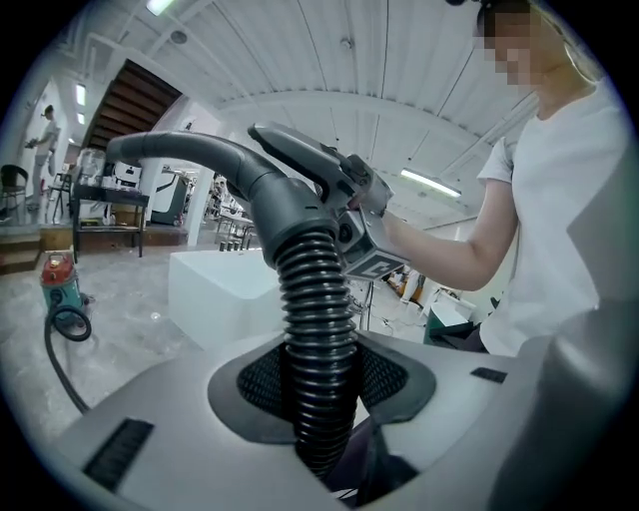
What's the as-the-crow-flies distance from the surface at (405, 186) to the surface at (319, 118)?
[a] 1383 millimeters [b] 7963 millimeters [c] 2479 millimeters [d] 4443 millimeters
[c] 2479 millimeters
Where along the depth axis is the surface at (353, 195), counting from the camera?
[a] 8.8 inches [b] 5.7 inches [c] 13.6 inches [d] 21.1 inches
[b] 5.7 inches
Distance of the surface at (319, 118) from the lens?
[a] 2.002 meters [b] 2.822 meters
[a] 2.002 meters
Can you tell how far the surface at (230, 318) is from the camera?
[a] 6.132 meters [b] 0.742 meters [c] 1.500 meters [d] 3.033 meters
[b] 0.742 meters
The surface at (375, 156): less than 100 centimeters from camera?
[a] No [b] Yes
[a] No
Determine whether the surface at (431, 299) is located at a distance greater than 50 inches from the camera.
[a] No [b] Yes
[b] Yes
